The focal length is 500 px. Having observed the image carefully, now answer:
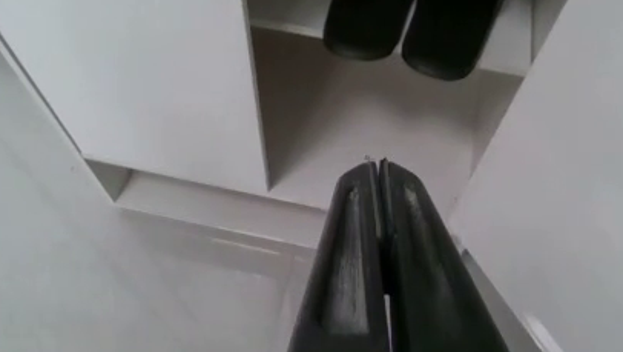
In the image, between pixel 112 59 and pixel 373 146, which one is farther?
pixel 373 146

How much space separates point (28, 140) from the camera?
952mm

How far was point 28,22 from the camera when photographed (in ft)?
1.74

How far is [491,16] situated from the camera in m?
0.54

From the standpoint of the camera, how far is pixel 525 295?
0.58 m

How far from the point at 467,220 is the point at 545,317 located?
0.15 meters

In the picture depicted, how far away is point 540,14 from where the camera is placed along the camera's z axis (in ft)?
1.71

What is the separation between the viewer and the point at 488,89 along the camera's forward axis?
737mm

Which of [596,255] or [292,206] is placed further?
[292,206]

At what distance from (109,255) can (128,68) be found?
398 millimetres

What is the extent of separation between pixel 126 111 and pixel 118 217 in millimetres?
310

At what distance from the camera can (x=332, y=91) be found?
804 millimetres

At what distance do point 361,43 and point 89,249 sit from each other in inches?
22.96

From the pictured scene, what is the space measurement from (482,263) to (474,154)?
0.541 feet

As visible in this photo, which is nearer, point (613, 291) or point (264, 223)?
point (613, 291)

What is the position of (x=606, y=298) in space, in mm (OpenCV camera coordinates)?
(281, 117, 456)

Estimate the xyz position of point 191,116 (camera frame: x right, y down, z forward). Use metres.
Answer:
(-0.140, -0.069, 0.606)

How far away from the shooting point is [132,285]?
0.81m

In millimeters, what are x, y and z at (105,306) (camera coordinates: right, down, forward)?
(-321, 204, 797)

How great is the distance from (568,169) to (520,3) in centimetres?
23.1

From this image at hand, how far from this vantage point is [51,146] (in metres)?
0.94
